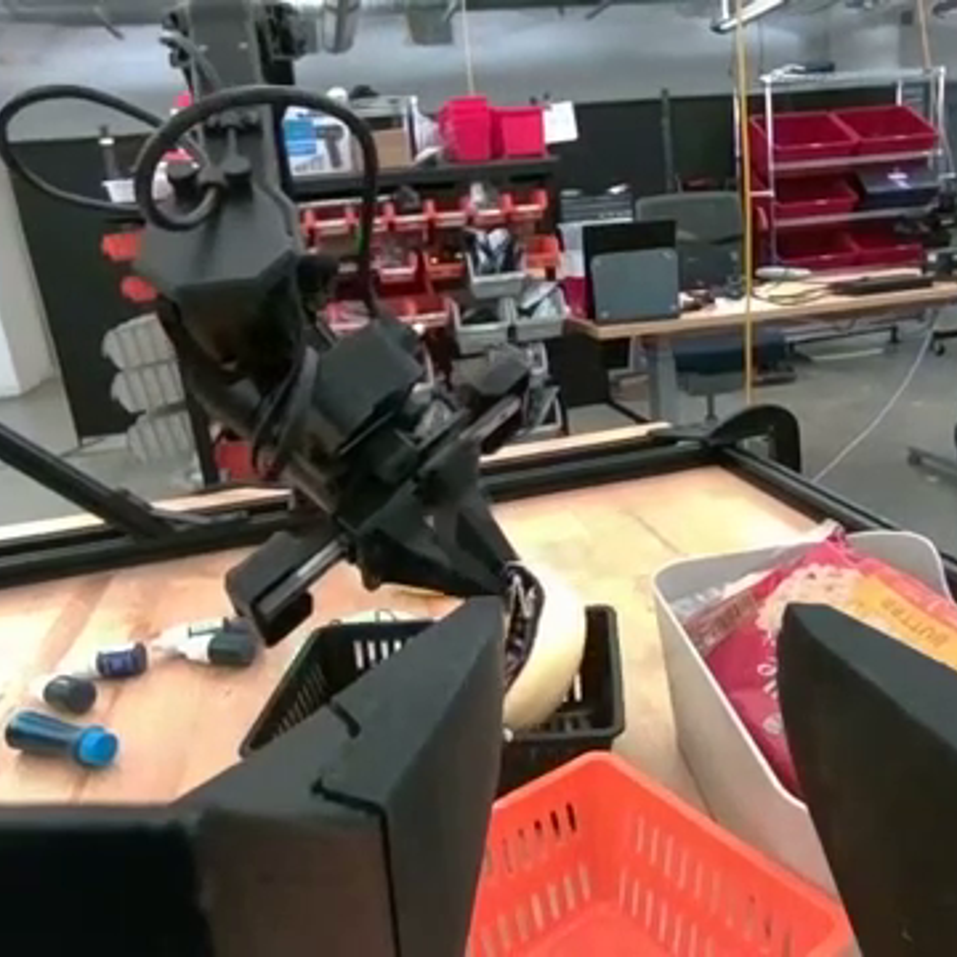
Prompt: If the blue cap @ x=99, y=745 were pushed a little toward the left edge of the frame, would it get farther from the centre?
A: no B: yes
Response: B

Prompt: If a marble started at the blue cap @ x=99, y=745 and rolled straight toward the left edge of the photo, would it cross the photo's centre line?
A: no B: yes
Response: A

